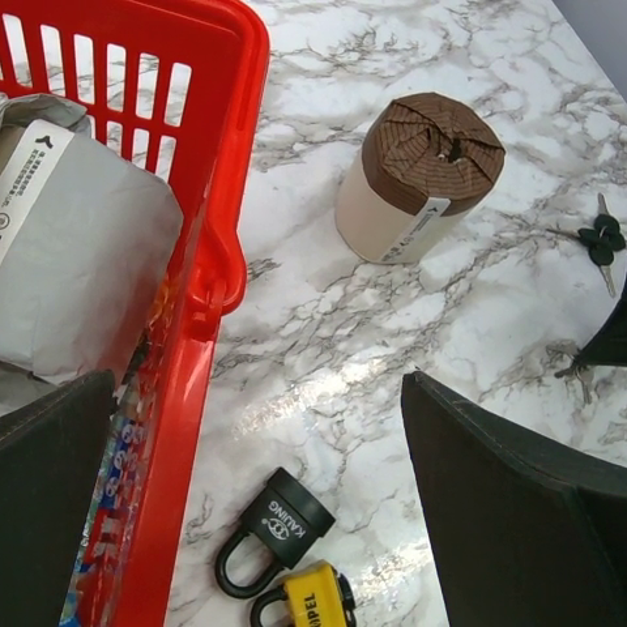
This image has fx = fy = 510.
grip width for the black padlock at pixel (284, 516)	50 millimeters
est. length of the black padlock at pixel (284, 516)	86 millimeters
d(the black padlock at pixel (284, 516), the yellow-bodied padlock at pixel (316, 593))	54 millimeters
